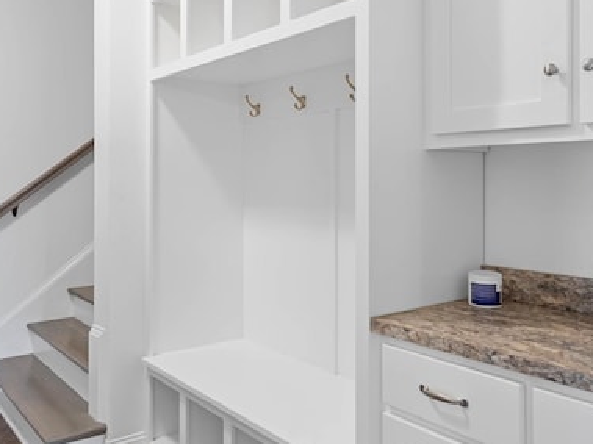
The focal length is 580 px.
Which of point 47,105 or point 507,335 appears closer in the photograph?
point 507,335

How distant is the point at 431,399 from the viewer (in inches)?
55.4

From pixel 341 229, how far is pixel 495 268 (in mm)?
570

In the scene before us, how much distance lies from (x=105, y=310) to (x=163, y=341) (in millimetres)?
278

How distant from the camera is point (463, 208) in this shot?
68.8 inches

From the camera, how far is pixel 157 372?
2336mm

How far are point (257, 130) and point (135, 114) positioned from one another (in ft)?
1.74

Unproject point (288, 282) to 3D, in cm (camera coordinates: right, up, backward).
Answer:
(-4, -25, -238)

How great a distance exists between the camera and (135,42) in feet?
7.88

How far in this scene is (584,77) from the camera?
1.32 m

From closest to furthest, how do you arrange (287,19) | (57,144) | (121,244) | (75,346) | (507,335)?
(507,335) → (287,19) → (121,244) → (75,346) → (57,144)

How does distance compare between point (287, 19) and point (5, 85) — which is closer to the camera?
point (287, 19)

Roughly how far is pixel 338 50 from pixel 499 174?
0.63m

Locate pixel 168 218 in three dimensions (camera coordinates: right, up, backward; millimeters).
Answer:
(-549, 17, -2427)

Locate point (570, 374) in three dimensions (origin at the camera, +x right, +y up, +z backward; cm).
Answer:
(51, -29, -115)

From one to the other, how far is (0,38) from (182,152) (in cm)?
164

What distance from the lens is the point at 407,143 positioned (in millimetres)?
1593

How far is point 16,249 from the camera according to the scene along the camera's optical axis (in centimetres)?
330

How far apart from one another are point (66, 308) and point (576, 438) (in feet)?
10.0

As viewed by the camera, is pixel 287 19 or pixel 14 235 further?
pixel 14 235

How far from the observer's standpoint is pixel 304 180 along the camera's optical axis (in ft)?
7.49

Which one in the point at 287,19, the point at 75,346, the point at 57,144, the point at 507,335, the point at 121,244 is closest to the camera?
the point at 507,335

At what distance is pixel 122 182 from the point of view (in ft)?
7.86
